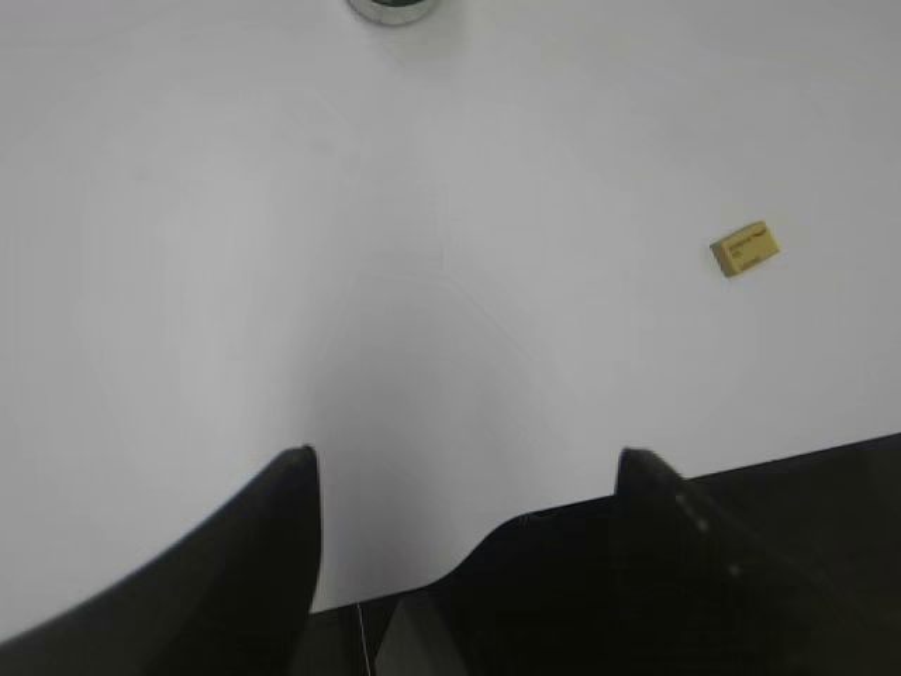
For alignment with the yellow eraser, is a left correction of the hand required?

No

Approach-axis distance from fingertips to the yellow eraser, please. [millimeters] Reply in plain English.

The approach-axis offset between the TCP and the yellow eraser is 285 millimetres.

